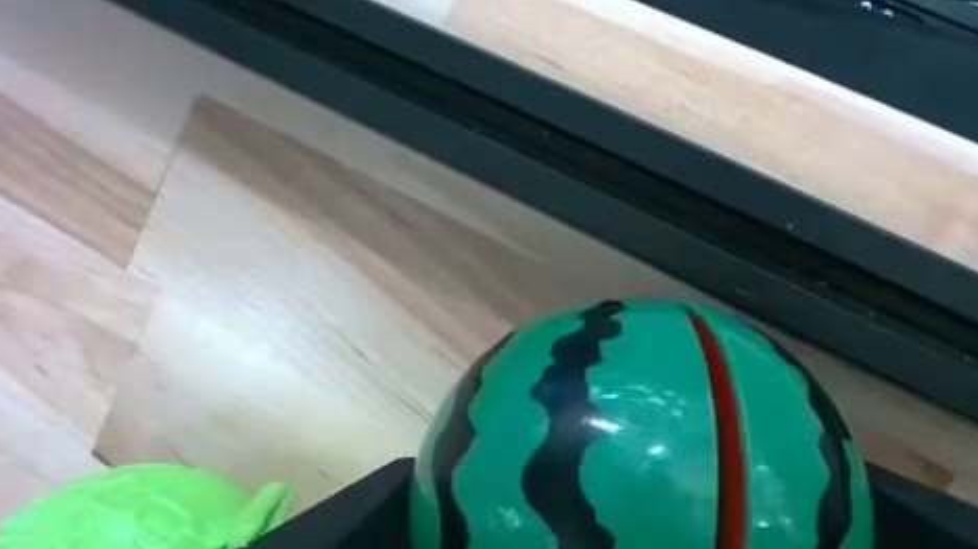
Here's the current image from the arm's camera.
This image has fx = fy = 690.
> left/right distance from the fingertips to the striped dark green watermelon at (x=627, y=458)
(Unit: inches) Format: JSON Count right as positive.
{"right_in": -0.2}
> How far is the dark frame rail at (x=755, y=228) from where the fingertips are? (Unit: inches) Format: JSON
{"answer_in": 1.8}
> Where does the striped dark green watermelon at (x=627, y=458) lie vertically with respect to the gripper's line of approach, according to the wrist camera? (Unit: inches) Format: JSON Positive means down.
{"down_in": -0.8}
